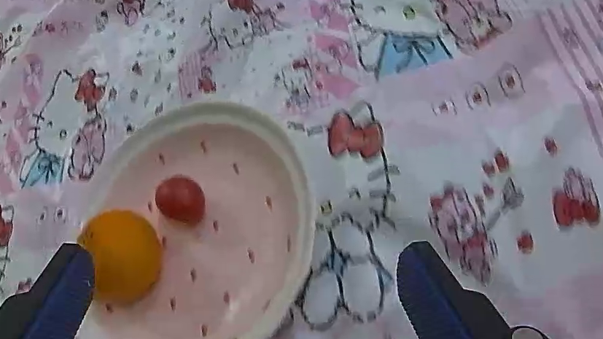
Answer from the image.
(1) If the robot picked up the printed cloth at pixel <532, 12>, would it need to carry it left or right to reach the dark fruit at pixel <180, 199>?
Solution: left
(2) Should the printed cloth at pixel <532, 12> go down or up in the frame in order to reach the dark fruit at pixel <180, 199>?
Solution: down
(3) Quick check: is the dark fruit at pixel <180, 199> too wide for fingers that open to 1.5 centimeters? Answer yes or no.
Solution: yes
